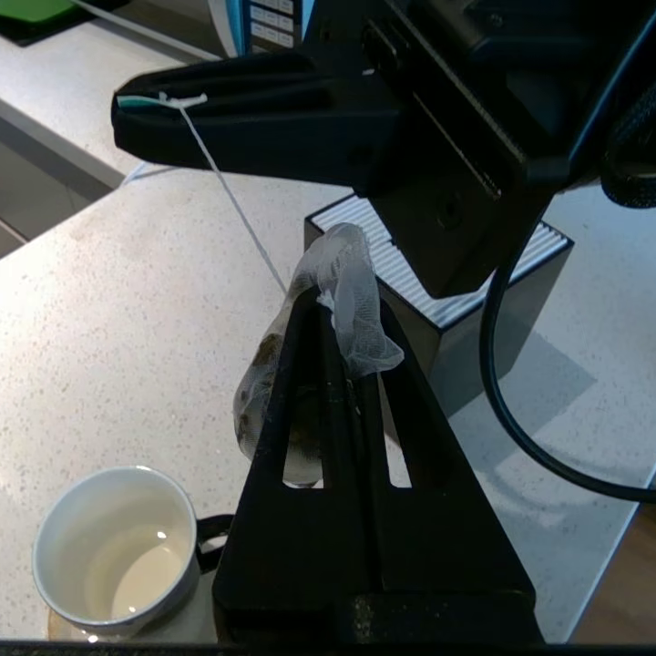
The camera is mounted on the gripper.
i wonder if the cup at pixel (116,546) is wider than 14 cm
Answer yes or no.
No
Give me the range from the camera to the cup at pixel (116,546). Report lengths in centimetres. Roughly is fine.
36 cm
